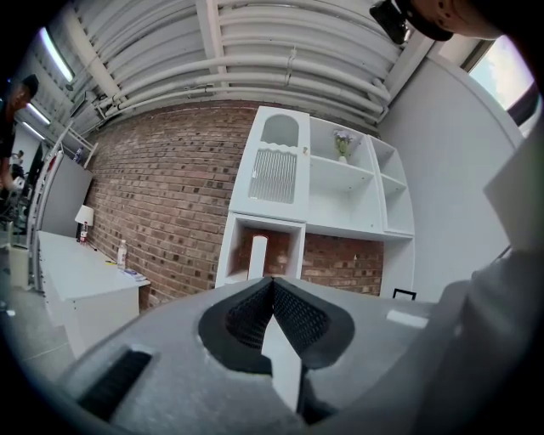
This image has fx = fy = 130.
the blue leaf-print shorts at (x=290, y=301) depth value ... Can't see any blue leaf-print shorts
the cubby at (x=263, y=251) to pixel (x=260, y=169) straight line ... 33.2 centimetres
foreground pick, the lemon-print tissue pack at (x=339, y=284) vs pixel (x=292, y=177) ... Lemon-print tissue pack not visible
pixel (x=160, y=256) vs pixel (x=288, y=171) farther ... Pixel (x=160, y=256)
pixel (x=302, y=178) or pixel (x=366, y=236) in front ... Pixel (x=302, y=178)
